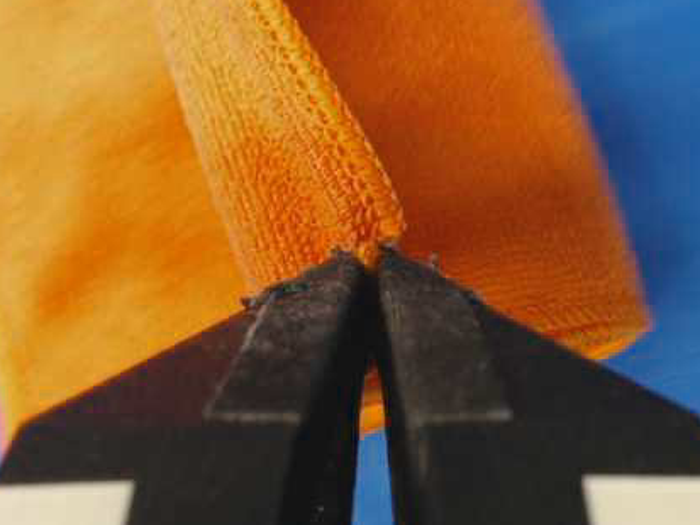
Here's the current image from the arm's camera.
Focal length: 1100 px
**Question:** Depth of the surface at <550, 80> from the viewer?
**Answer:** 26.9 centimetres

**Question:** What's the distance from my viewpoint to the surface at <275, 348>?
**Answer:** 11.0 centimetres

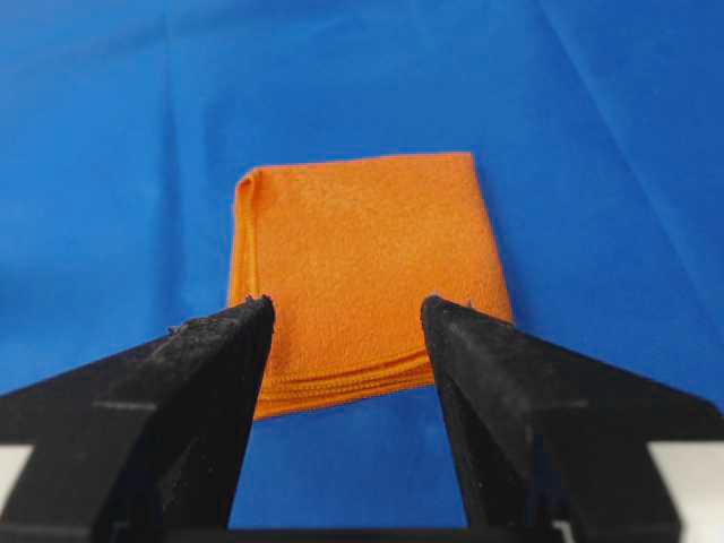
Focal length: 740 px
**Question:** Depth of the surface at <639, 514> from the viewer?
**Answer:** 7.7 centimetres

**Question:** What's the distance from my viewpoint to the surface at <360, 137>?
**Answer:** 47.4 centimetres

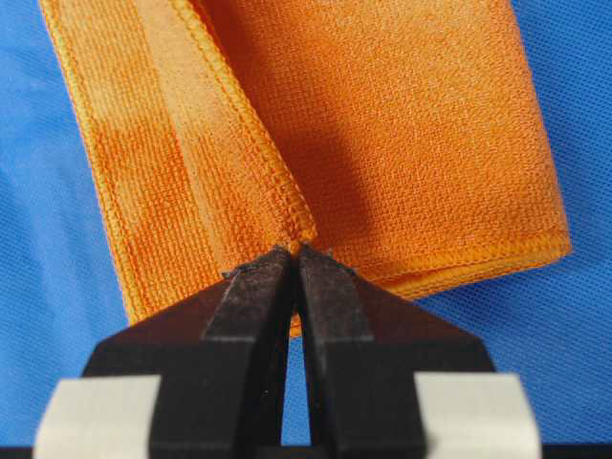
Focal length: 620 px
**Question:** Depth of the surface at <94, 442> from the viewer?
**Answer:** 7.4 centimetres

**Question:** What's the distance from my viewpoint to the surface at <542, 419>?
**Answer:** 19.5 centimetres

